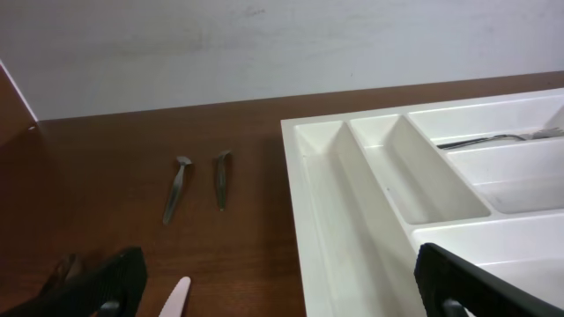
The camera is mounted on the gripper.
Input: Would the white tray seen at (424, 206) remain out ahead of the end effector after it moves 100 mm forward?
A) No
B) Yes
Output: B)
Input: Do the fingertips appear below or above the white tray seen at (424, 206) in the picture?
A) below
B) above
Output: A)
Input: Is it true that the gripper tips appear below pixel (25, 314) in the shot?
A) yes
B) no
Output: B)
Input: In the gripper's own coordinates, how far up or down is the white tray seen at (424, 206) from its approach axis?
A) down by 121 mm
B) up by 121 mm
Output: A)
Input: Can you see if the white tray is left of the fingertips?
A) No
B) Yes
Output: A)
